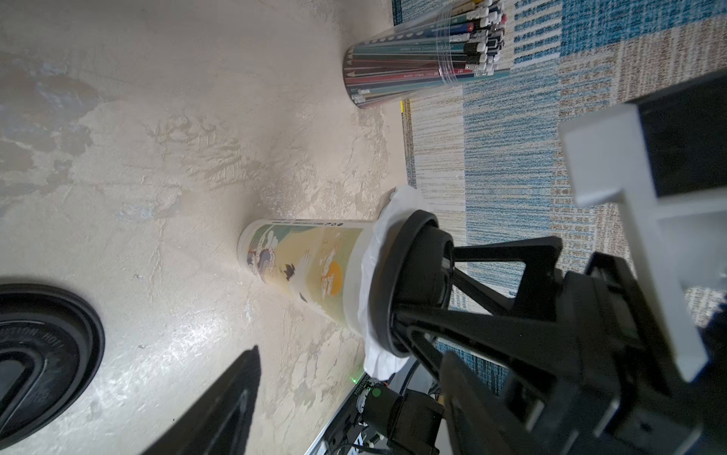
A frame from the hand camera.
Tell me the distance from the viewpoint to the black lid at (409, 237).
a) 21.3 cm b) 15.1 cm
b)

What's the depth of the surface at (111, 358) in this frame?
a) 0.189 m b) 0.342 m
a)

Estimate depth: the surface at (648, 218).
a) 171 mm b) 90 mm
b)

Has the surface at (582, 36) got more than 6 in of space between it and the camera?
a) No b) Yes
b)

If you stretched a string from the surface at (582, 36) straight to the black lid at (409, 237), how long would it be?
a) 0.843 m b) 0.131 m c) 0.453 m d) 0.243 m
c)

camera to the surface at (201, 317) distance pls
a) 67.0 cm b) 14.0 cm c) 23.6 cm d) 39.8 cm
c)

